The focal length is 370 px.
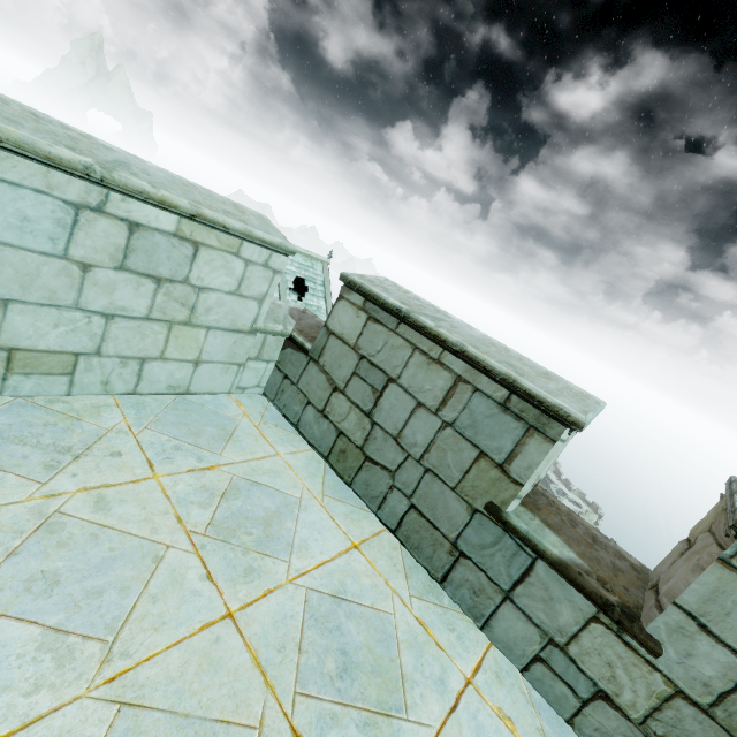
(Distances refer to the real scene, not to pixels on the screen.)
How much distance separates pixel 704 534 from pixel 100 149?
14.8 ft

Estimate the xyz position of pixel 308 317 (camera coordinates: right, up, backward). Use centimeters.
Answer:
(-74, 63, -452)

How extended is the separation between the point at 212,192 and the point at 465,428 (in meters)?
2.94

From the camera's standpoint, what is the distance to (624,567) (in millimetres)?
2492

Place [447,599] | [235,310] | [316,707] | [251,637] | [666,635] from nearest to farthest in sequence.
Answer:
[316,707]
[251,637]
[666,635]
[447,599]
[235,310]

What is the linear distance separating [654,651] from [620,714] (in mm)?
470

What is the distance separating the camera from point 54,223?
2217mm

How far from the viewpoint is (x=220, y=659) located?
5.74 feet

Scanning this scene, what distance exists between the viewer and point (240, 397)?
3920 millimetres

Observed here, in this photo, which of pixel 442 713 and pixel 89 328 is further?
pixel 89 328

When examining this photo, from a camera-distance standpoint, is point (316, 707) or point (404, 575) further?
point (404, 575)

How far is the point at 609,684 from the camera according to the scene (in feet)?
7.15

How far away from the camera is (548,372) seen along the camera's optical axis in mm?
2924

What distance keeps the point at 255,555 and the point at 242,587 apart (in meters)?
0.23

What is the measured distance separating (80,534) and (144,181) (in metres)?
2.20

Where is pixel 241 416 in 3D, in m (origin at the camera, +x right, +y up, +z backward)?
(-1.25, -0.47, -3.62)

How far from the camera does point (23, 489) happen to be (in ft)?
6.63

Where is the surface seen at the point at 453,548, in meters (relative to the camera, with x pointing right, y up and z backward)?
(0.64, -1.36, -2.78)

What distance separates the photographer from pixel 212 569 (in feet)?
6.95

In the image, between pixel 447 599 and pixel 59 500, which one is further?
pixel 447 599

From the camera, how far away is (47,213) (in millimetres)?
2172

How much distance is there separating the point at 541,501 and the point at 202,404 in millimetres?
3056

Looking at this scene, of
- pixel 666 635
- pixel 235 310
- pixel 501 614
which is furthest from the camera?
pixel 235 310
